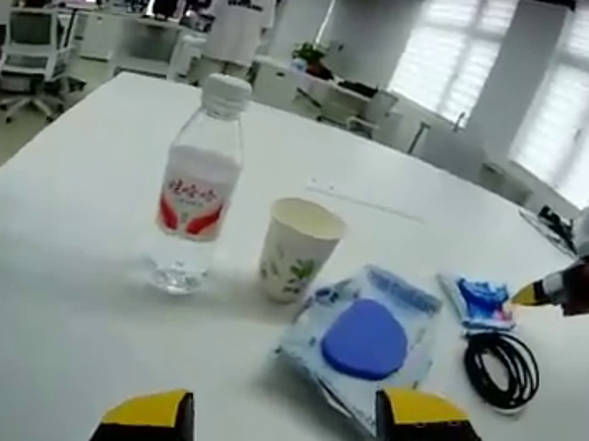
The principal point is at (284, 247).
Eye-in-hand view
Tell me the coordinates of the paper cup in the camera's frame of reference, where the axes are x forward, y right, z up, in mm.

294, 10, -9

